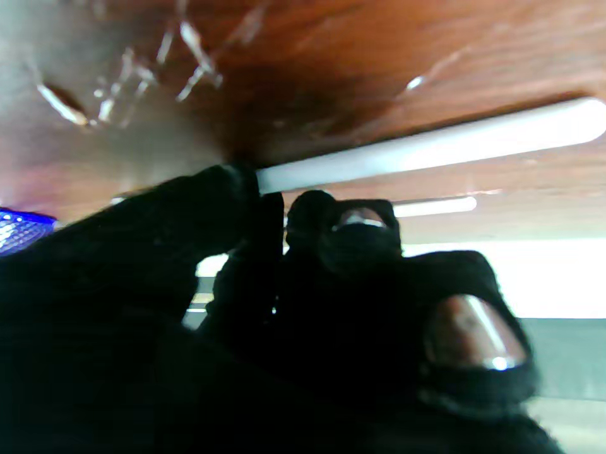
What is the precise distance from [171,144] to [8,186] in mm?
92

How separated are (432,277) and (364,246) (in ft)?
0.054

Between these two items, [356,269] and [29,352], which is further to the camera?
[356,269]

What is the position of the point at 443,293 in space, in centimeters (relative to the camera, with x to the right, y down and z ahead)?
(2.7, 1.3, 6.9)

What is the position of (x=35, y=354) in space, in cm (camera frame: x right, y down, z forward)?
(-4.0, 1.9, 4.8)

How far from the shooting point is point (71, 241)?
0.204ft

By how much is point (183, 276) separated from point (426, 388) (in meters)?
0.052

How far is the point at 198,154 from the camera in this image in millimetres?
100

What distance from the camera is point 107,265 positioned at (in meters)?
0.062

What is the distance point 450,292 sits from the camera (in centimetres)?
6.9

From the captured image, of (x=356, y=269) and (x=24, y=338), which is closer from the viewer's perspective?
(x=24, y=338)

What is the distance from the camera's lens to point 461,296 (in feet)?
0.224

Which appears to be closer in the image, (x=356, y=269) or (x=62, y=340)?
(x=62, y=340)

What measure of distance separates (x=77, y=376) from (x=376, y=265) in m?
0.062

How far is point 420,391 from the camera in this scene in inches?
2.50

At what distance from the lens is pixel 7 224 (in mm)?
175

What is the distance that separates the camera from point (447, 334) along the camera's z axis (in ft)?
0.211

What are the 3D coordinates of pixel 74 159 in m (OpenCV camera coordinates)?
(-0.071, -0.021, 0.101)

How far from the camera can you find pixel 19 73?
0.187ft

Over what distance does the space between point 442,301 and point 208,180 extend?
2.39 inches
